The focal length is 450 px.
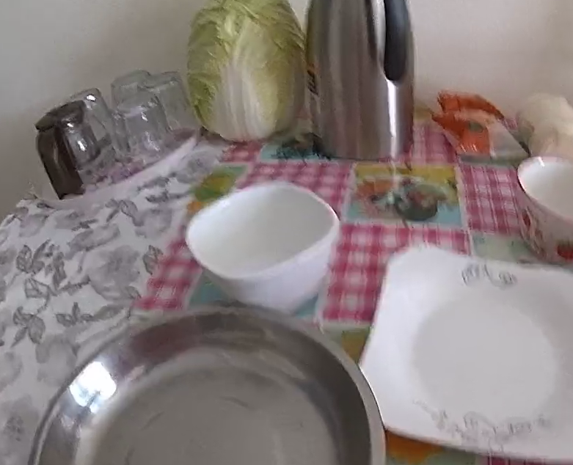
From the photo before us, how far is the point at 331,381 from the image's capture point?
0.280 m

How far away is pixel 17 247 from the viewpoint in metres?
0.527

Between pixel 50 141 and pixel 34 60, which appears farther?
pixel 34 60

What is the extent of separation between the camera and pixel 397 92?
0.497 meters

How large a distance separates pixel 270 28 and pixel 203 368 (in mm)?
385

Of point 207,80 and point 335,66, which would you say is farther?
point 207,80

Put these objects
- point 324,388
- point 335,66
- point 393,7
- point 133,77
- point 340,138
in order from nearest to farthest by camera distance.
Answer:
point 324,388, point 393,7, point 335,66, point 340,138, point 133,77

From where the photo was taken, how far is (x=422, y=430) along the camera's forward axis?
0.235 m

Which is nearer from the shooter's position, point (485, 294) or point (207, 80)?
point (485, 294)

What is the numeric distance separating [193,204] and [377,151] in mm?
222

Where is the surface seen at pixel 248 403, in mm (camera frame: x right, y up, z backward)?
(-28, -117, -296)

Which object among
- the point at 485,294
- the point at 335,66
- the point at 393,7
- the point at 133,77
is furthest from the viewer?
the point at 133,77

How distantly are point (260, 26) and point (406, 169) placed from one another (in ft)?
0.788

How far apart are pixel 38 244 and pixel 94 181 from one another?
0.129 metres

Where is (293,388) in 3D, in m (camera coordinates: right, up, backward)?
(0.004, -0.107, -0.299)

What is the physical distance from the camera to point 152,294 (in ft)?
1.320

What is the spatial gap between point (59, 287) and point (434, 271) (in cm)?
37.6

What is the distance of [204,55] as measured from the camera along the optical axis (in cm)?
51.3

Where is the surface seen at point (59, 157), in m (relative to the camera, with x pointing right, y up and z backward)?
(-0.295, 0.113, -0.534)

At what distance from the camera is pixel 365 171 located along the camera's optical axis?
20.27 inches

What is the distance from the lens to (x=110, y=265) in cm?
44.7

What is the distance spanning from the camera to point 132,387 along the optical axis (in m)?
0.316

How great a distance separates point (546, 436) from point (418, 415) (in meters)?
0.085
